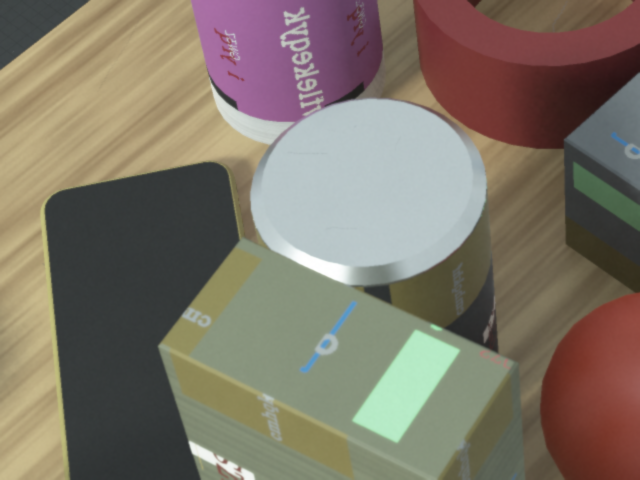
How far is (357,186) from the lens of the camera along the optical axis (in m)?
0.605

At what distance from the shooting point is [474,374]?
477mm

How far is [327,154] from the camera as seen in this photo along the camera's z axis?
2.014 ft

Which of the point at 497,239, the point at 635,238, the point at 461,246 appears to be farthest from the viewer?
the point at 497,239

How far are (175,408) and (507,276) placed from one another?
0.131m

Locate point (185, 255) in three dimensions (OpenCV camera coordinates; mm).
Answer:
(-50, 6, 724)

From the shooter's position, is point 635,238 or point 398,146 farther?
point 635,238

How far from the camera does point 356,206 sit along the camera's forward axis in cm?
60.0

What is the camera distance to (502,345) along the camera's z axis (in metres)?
0.695

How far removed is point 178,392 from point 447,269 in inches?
4.68

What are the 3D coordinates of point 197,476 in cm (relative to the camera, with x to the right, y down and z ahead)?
(-4.2, 8.1, 66.8)

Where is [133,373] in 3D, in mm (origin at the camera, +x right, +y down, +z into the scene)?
(-66, 48, 696)

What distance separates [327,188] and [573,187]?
118 mm

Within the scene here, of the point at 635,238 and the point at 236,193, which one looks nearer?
the point at 635,238

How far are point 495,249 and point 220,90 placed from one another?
0.125 meters

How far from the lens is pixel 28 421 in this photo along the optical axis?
699 mm

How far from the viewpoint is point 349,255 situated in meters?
0.590

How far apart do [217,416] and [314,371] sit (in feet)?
0.121

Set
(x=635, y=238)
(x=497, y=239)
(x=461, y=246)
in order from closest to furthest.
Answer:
(x=461, y=246), (x=635, y=238), (x=497, y=239)

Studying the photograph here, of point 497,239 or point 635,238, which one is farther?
point 497,239

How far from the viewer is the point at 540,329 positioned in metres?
0.698

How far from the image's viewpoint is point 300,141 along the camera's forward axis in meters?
0.618

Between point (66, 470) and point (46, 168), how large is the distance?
0.143 metres
